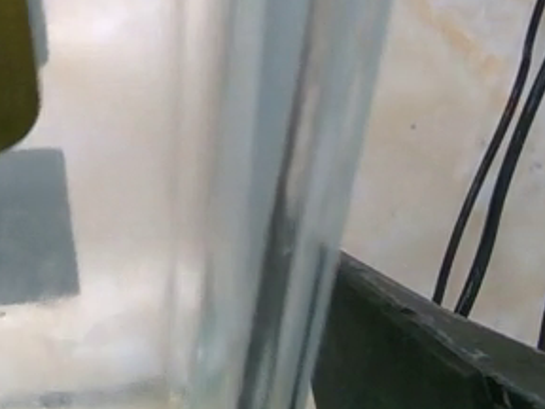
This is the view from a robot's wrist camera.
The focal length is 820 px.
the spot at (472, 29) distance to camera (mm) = 349
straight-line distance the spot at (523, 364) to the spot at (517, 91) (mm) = 257
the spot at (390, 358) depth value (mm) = 113
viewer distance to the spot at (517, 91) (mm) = 342
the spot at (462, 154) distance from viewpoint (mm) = 339
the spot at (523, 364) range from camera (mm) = 101
